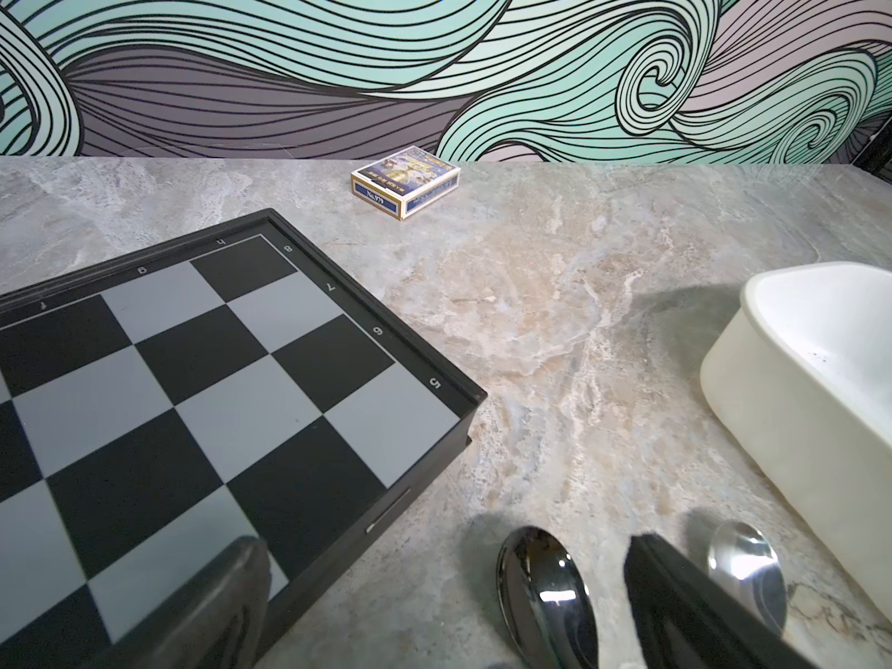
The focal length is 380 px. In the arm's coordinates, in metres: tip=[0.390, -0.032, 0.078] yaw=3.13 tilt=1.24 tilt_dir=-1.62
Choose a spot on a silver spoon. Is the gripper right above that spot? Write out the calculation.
Silver spoon: at (545, 605)
Going straight down, the gripper lands at: (429, 615)
Gap right in the image ~ 0.040 m
Gap up in the image ~ -0.001 m
Image right, in the arm's axes = (cos(yaw), sin(yaw)) = (cos(3.13), sin(3.13)) = (-1.000, 0.012)
Image up, in the arm's axes = (-sin(yaw), cos(yaw)) = (-0.012, -1.000)
Move = gap right * image right + gap up * image up = 0.040 * (-1.000, 0.012) + (-0.001) * (-0.012, -1.000) = (-0.040, 0.001) m
Goal = tip + move = (0.390, -0.032) + (-0.040, 0.001) = (0.350, -0.031) m
Distance to move = sqrt((-0.040)**2 + 0.001**2) = 0.040 m
Lined up (within 0.02 m)? 0.040 >= 0.02, so no
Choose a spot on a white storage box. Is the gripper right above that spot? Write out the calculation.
White storage box: at (846, 370)
Going straight down, the gripper lands at: (429, 615)
Gap right in the image ~ 0.300 m
Gap up in the image ~ 0.145 m
Image right, in the arm's axes = (cos(yaw), sin(yaw)) = (cos(3.13), sin(3.13)) = (-1.000, 0.012)
Image up, in the arm's axes = (-sin(yaw), cos(yaw)) = (-0.012, -1.000)
Move = gap right * image right + gap up * image up = 0.300 * (-1.000, 0.012) + 0.145 * (-0.012, -1.000) = (-0.302, -0.141) m
Goal = tip + move = (0.390, -0.032) + (-0.302, -0.141) = (0.088, -0.173) m
Distance to move = sqrt((-0.302)**2 + (-0.141)**2) = 0.333 m
Lined up (within 0.02 m)? 0.333 >= 0.02, so no
